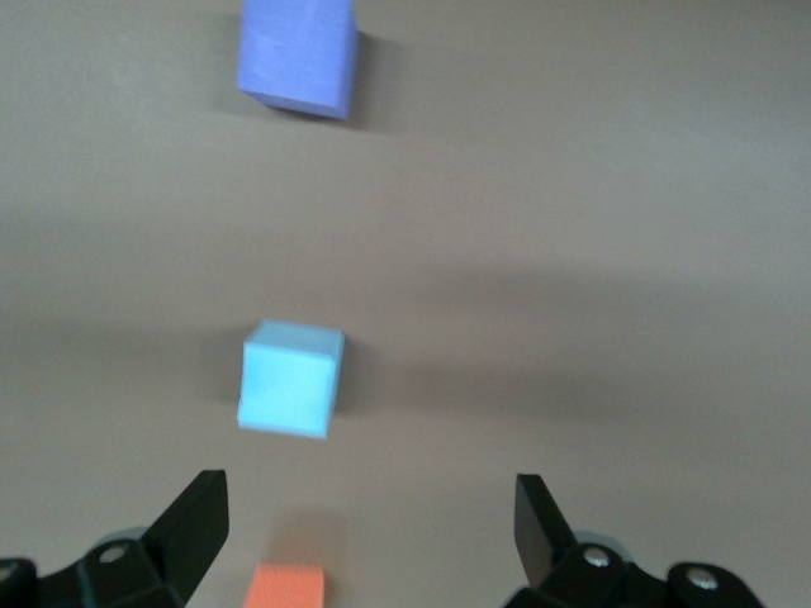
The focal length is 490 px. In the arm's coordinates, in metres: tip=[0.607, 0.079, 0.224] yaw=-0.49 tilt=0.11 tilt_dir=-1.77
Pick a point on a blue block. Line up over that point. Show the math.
Blue block: pixel (299, 43)
Spot straight below the gripper: (382, 318)
Gap right in the picture ≈ -0.043 m
Gap up in the picture ≈ 0.180 m
Picture right, in the arm's axes = (cos(yaw), sin(yaw)) = (cos(-0.49), sin(-0.49)) = (0.882, -0.471)
Picture up, in the arm's axes = (-sin(yaw), cos(yaw)) = (0.471, 0.882)
Move = gap right × picture right + gap up × picture up = -0.043 × (0.882, -0.471) + 0.180 × (0.471, 0.882) = (0.047, 0.179) m
Target = tip + move = (0.607, 0.079) + (0.047, 0.179) = (0.654, 0.258) m
Distance to move = √(0.047² + 0.179²) = 0.185 m
Already lined up (within 0.02 m)? 0.185 ≥ 0.02, so no
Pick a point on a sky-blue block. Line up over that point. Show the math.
Sky-blue block: pixel (292, 364)
Spot straight below the gripper: (382, 318)
Gap right in the picture ≈ -0.062 m
Gap up in the picture ≈ -0.016 m
Picture right, in the arm's axes = (cos(yaw), sin(yaw)) = (cos(-0.49), sin(-0.49)) = (0.882, -0.471)
Picture up, in the arm's axes = (-sin(yaw), cos(yaw)) = (0.471, 0.882)
Move = gap right × picture right + gap up × picture up = -0.062 × (0.882, -0.471) + (-0.016) × (0.471, 0.882) = (-0.062, 0.015) m
Target = tip + move = (0.607, 0.079) + (-0.062, 0.015) = (0.545, 0.094) m
Distance to move = √((-0.062)² + 0.015²) = 0.064 m
Already lined up (within 0.02 m)? 0.064 ≥ 0.02, so no
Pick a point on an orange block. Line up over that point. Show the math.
Orange block: pixel (280, 585)
Spot straight below the gripper: (382, 318)
Gap right in the picture ≈ -0.096 m
Gap up in the picture ≈ -0.238 m
Picture right, in the arm's axes = (cos(yaw), sin(yaw)) = (cos(-0.49), sin(-0.49)) = (0.882, -0.471)
Picture up, in the arm's axes = (-sin(yaw), cos(yaw)) = (0.471, 0.882)
Move = gap right × picture right + gap up × picture up = -0.096 × (0.882, -0.471) + (-0.238) × (0.471, 0.882) = (-0.197, -0.165) m
Target = tip + move = (0.607, 0.079) + (-0.197, -0.165) = (0.410, -0.086) m
Distance to move = √((-0.197)² + (-0.165)²) = 0.257 m
Already lined up (within 0.02 m)? 0.257 ≥ 0.02, so no
